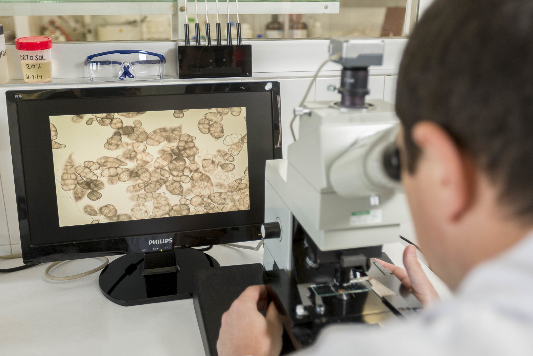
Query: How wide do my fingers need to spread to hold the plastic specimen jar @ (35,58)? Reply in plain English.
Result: Somewhere near 5.5 cm.
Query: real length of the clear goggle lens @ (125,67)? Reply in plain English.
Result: My estimate is 13.8 cm.
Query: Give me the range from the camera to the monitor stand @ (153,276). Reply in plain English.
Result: I'd say 107.2 cm.
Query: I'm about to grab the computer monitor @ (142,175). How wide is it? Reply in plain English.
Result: 44.6 cm wide.
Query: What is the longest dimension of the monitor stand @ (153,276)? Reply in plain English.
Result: Estimated 21.0 cm.
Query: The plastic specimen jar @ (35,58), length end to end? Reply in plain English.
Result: Probably 8.1 cm.
